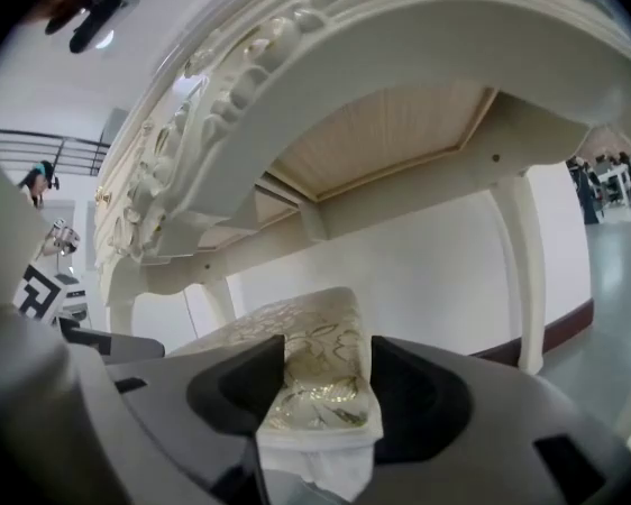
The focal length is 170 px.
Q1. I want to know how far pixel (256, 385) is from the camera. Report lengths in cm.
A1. Looks like 6.4 cm.

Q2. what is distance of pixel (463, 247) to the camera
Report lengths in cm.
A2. That's 35.6 cm.

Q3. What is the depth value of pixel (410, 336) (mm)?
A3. It's about 424 mm away.

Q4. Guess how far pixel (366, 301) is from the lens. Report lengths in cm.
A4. That's 47.7 cm.

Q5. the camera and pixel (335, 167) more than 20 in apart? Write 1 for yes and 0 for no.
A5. 0

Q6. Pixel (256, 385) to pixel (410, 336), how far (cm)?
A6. About 50.7 cm apart.

